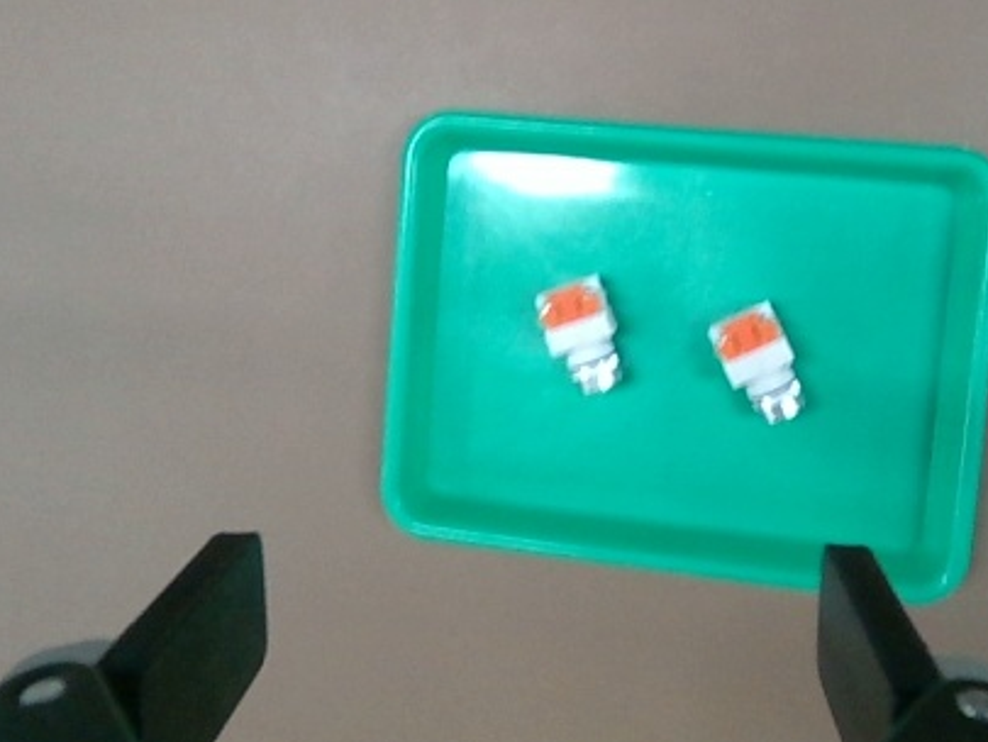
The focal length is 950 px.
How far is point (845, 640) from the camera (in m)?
0.13
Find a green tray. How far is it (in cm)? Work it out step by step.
Position in the image: (869, 242)
Edge pixels: (677, 569), (709, 134)
Size in the image = √((709 − 677)² + (569 − 134)²) = 436 px
True size ≈ 24.9 cm
Depth = focal length × true size / size in the image = 950 × 24.9 / 436 = 54.3 cm
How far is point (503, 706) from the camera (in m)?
0.58
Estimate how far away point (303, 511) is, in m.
0.59
